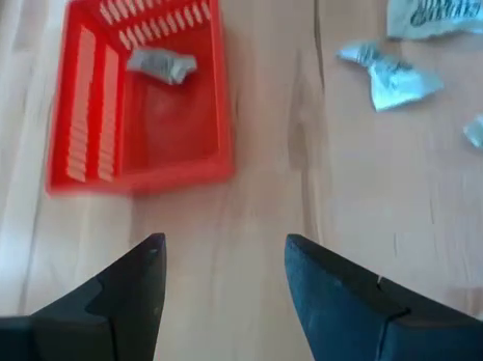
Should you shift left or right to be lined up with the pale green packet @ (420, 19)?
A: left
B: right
B: right
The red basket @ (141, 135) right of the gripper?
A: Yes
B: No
B: No
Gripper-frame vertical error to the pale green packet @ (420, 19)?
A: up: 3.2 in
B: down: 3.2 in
A: up: 3.2 in
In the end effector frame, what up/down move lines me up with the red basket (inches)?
Up: 0.3 in.
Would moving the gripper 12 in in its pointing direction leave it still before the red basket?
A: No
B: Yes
A: No
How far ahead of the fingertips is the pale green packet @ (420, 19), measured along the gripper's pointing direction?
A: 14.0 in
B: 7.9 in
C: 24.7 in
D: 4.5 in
D: 4.5 in
